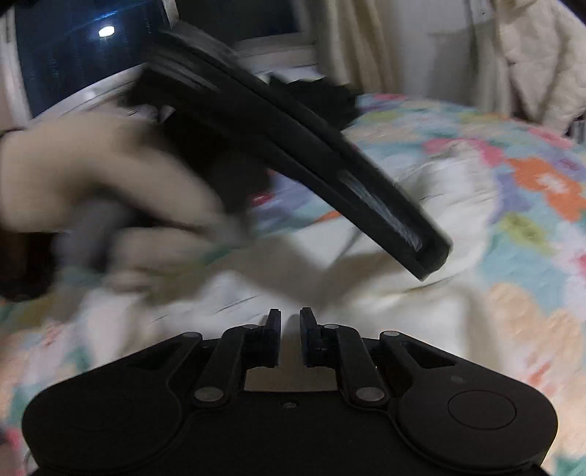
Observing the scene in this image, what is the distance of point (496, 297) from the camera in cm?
16.5

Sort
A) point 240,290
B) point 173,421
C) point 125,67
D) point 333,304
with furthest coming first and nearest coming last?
point 125,67
point 240,290
point 333,304
point 173,421

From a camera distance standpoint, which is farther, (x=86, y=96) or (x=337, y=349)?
(x=86, y=96)

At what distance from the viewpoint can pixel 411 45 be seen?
3.592ft

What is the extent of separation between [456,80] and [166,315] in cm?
161.8

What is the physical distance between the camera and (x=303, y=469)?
0.036 metres

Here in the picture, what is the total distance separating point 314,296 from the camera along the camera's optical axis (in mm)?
208

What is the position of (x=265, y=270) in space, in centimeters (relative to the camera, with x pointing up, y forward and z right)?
(-1.4, 24.4, -2.0)

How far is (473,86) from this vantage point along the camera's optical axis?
790 mm

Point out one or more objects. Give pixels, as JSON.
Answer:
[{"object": "window", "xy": [91, 48]}]

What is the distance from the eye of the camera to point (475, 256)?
0.188 m

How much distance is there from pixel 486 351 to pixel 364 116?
2.157 feet

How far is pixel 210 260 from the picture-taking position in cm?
27.3

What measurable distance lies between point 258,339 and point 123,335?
189 millimetres

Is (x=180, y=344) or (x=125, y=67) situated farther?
(x=125, y=67)

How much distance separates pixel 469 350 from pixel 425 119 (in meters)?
0.600

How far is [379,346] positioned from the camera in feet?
0.283

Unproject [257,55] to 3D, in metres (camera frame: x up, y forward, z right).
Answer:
(0.907, 0.994, -0.139)
